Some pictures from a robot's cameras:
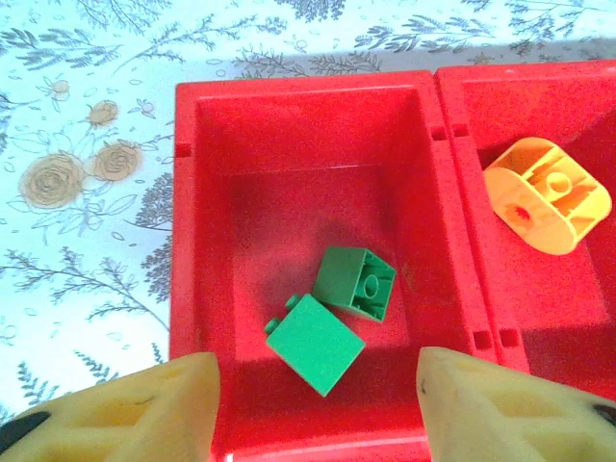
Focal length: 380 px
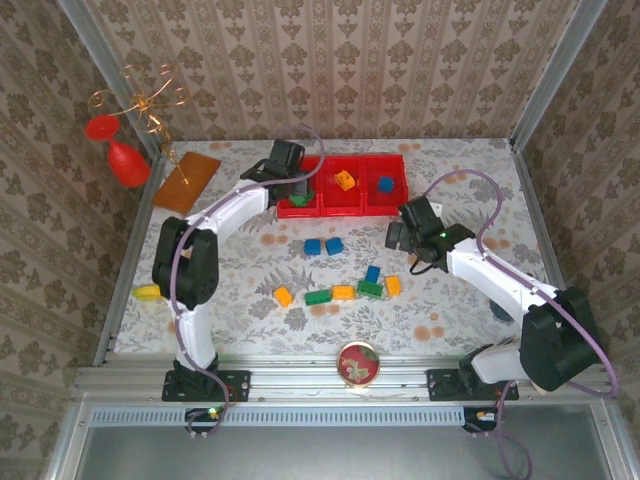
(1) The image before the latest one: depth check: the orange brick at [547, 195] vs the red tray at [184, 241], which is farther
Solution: the orange brick
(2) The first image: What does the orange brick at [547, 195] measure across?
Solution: about 63 mm
